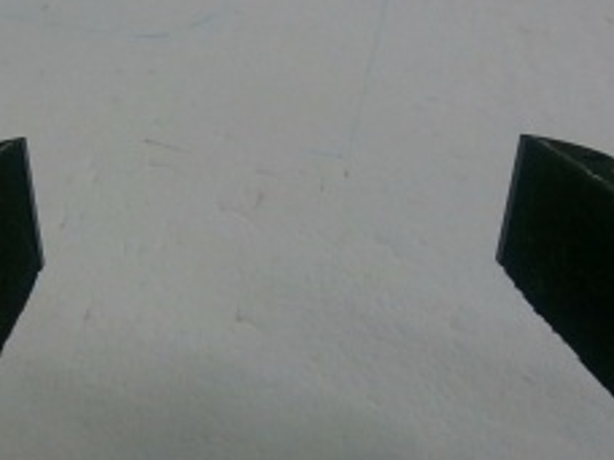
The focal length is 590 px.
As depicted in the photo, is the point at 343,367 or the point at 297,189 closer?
the point at 343,367

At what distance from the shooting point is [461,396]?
0.14 meters

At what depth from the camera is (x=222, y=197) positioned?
0.17 meters

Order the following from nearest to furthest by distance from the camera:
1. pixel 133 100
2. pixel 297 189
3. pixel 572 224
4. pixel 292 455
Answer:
pixel 572 224 < pixel 292 455 < pixel 297 189 < pixel 133 100

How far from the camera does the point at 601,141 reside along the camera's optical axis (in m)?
0.21

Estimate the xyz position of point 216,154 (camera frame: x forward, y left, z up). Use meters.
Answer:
(0.188, 0.030, 0.025)

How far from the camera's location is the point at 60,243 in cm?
15.5

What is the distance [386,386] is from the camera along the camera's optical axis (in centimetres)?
13.9

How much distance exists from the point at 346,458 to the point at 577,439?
51 millimetres

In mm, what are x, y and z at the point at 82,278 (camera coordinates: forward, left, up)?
(148, 59, -13)

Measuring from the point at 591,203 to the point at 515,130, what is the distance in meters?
0.13

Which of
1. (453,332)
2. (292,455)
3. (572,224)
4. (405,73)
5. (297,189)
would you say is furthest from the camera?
(405,73)

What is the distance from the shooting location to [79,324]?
0.455ft

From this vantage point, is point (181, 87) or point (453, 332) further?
point (181, 87)

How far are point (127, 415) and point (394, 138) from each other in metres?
0.13

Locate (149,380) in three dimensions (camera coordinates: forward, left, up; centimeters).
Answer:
(13.2, 3.6, -3.4)

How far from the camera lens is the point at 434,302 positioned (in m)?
0.16

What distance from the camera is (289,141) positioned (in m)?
0.20

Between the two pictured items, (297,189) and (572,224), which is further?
(297,189)

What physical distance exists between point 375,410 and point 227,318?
0.133 feet

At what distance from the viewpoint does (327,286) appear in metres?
0.16

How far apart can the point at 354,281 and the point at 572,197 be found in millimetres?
73

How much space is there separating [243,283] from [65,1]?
180 mm
